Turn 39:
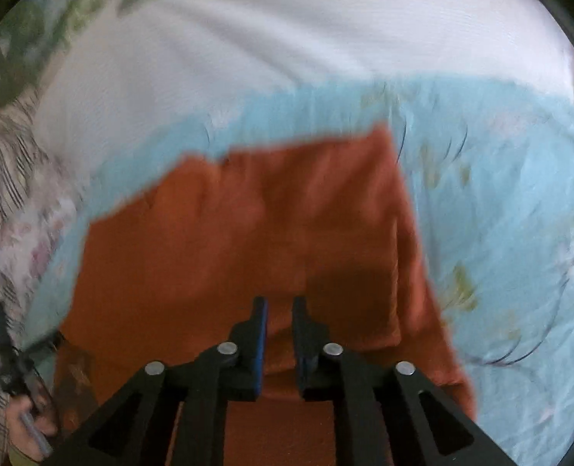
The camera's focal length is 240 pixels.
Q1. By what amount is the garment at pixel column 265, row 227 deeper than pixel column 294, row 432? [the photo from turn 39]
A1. 7.9 centimeters.

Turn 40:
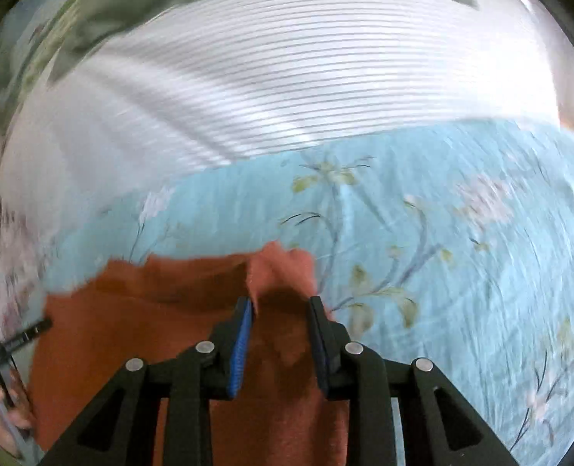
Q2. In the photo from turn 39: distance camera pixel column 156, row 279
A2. 19.4 centimeters.

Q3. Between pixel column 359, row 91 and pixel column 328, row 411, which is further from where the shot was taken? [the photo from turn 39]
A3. Pixel column 359, row 91.

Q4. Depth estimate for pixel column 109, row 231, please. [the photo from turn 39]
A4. 26.4 centimeters.

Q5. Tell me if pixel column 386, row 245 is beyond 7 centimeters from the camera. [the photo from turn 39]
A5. Yep.

